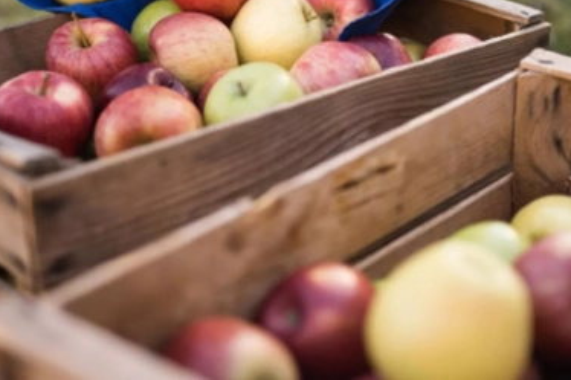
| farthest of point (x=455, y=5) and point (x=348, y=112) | point (x=455, y=5) |
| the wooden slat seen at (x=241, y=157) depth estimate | 95.7 centimetres |
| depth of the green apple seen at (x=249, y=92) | 103.9 centimetres |
